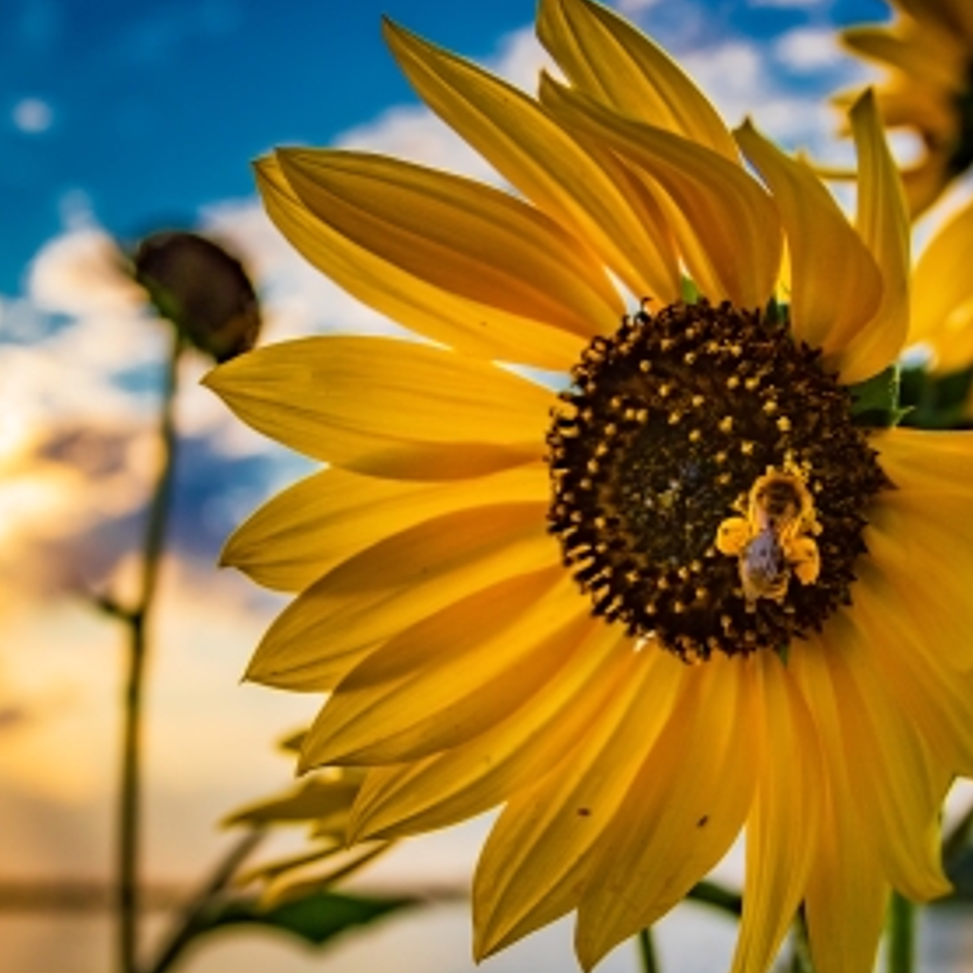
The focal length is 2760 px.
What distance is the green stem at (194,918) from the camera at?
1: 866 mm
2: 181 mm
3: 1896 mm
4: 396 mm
4

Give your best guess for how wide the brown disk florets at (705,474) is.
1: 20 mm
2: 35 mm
2

